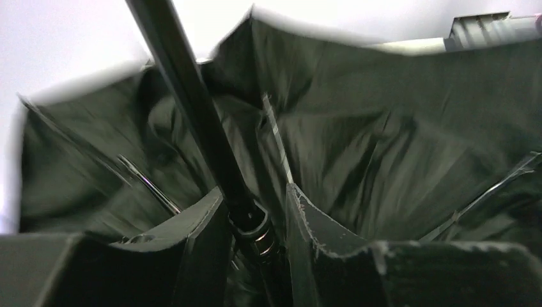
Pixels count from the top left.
**Question:** Suppose the picture is shown in a mirror. Does the shaft near (x=185, y=83) then appear on the right?
**Answer:** yes

**Question:** To centre the shaft near (x=185, y=83) in the shot, which way should the camera pan, right or left?
**Answer:** left

